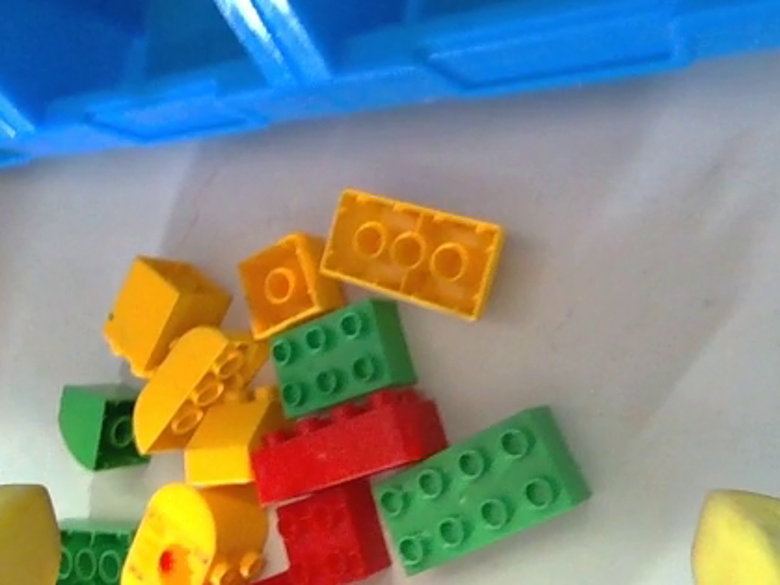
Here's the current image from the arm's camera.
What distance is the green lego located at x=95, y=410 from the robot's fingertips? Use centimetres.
About 24.7 cm.

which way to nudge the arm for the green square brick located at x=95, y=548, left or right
Looks like left.

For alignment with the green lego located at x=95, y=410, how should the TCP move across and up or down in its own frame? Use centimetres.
To center the green lego located at x=95, y=410 on the tool axis, the gripper moves 11.8 cm left and 12.4 cm down.

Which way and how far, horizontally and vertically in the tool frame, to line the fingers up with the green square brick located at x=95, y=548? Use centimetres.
Move the gripper 12.1 cm left and 18.3 cm down.

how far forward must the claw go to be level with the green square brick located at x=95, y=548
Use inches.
Something like 6.2 in.

